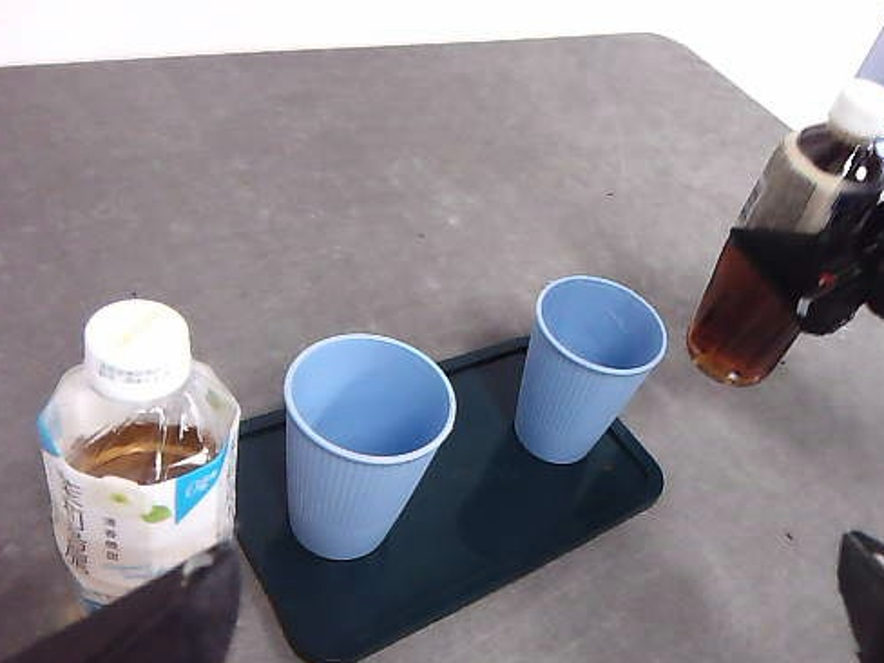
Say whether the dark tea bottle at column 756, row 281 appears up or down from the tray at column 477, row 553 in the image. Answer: Up.
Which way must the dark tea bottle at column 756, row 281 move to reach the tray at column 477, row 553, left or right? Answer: Left.
